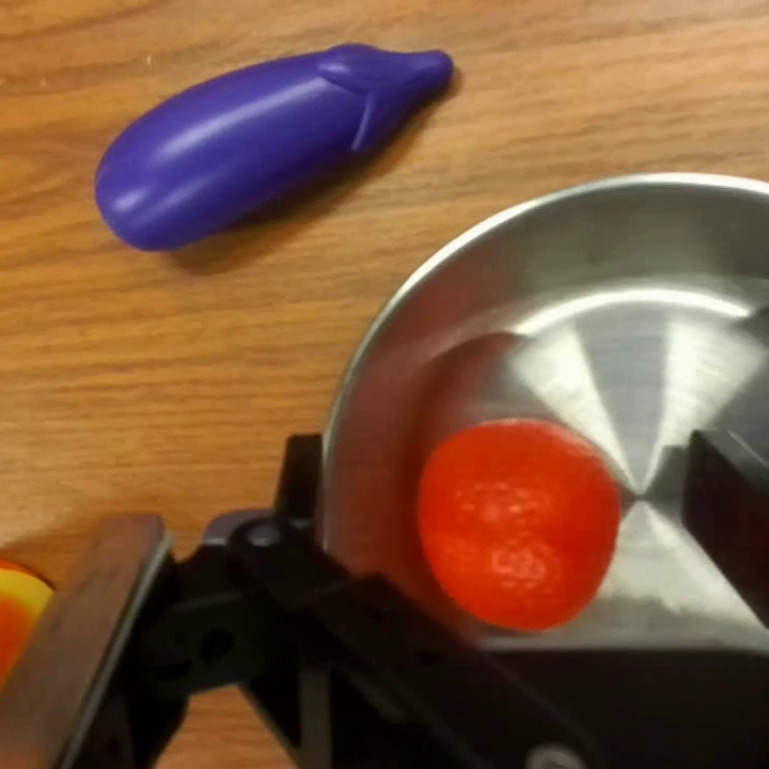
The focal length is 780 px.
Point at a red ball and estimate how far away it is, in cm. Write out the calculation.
Pixel: (516, 484)
Edge pixels: (518, 420), (518, 629)
Span in the image = 629 - 420 = 209 px
Real span ≈ 4.5 cm
Distance from the camera = focal length · real span / span in the image = 780 · 4.5 / 209 = 16.8 cm
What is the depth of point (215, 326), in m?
0.214
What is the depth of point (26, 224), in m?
0.228
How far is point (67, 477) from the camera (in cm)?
23.2
